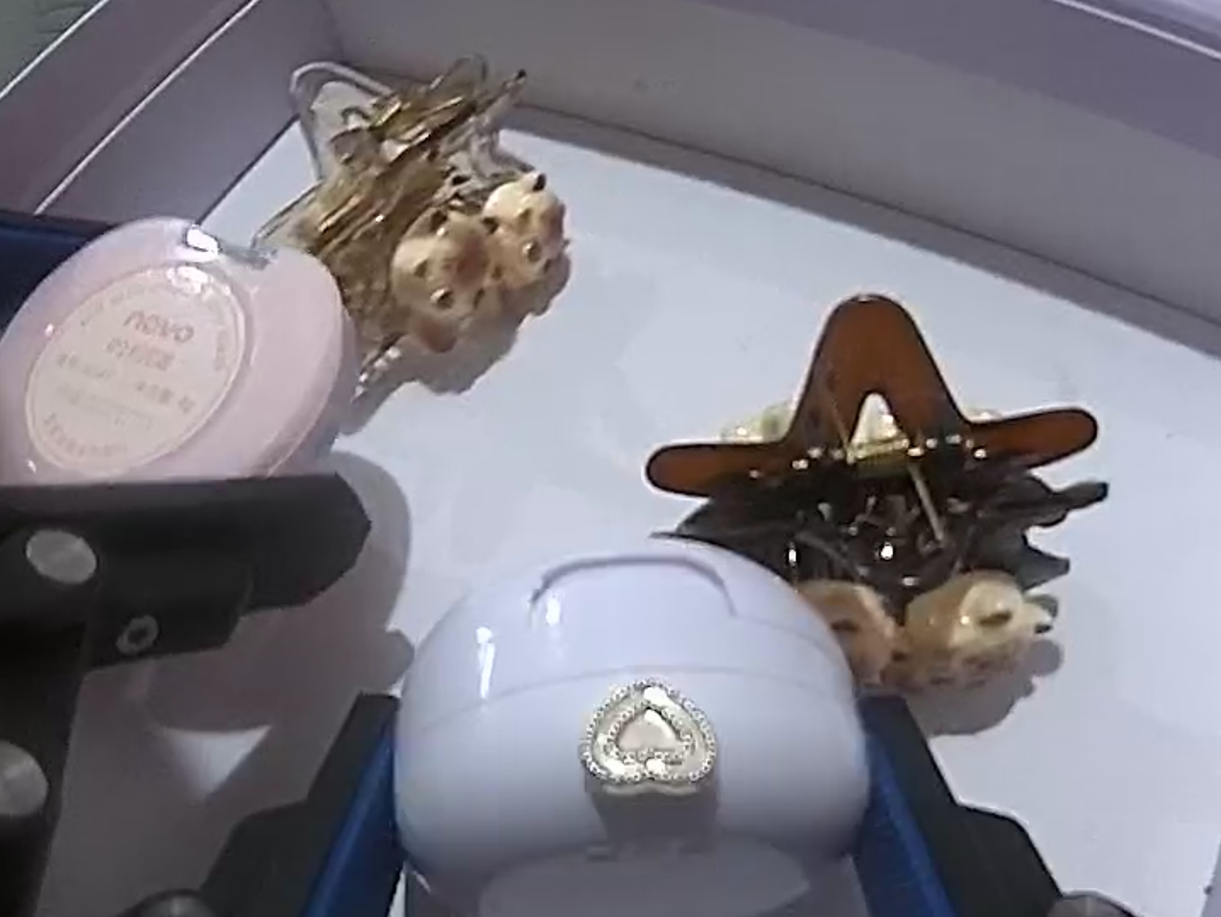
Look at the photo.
[request] Counting the round pink compact and the heart stud, how many lie further left in the image than the heart stud: none or one?
[A] one
[B] none
[reply] A
[request] Sharing only one half of the picture, right or left, which half would mostly show the round pink compact?
[A] left
[B] right
[reply] A
[request] When a scanner sweeps this picture from top to bottom, does it reach the heart stud later than the round pink compact?
[A] yes
[B] no
[reply] A
[request] If the camera may only move in a straight line, which of the heart stud or the round pink compact is the longer trip to bump?
[A] the heart stud
[B] the round pink compact
[reply] B
[request] If the round pink compact and the heart stud swapped places, would the round pink compact look smaller to the camera afterward?
[A] no
[B] yes
[reply] A
